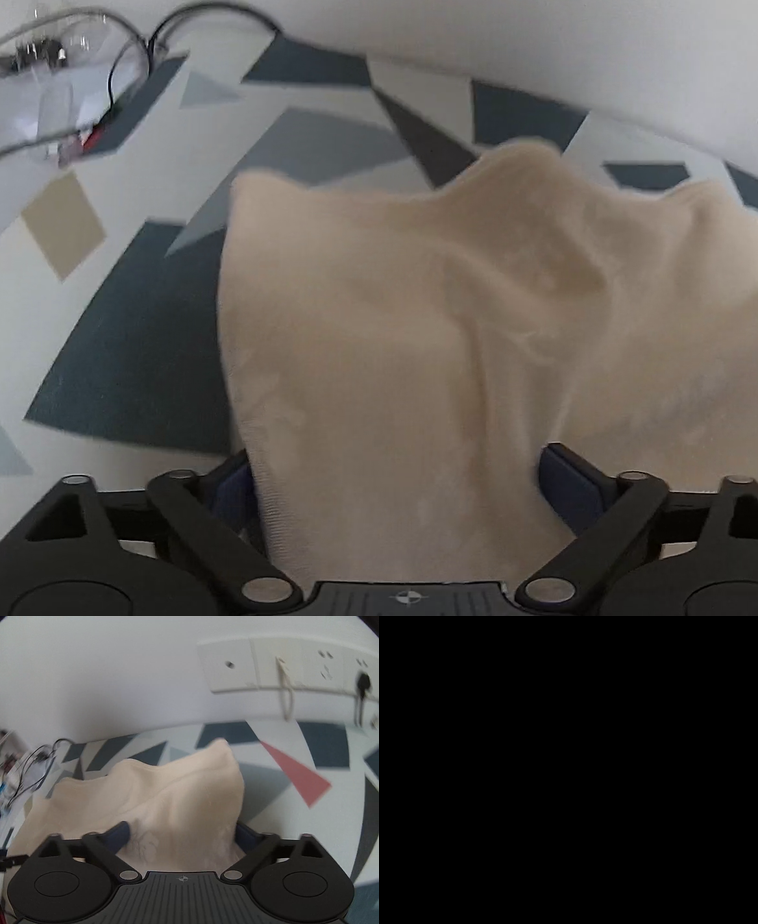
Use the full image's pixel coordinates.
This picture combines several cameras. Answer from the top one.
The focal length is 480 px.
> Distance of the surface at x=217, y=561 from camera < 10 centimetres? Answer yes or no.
yes
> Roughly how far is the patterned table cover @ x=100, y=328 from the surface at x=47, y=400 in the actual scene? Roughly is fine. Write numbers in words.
five centimetres
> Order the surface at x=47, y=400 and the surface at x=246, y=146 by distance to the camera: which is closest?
the surface at x=47, y=400
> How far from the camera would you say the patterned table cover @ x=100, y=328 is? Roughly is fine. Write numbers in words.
twenty-two centimetres
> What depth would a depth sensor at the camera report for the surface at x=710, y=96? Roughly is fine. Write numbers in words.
thirty-six centimetres
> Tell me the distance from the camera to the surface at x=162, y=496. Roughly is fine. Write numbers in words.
eight centimetres
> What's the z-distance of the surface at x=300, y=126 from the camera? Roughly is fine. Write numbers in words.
thirty-three centimetres
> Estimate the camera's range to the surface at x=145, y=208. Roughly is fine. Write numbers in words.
twenty-seven centimetres
